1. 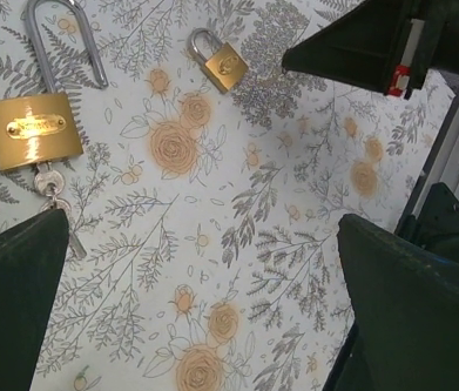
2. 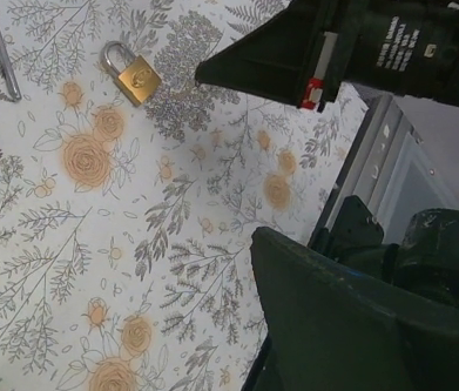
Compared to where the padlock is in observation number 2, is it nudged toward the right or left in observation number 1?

Right

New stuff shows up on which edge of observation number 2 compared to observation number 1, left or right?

Right

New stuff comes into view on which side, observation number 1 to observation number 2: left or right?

Right

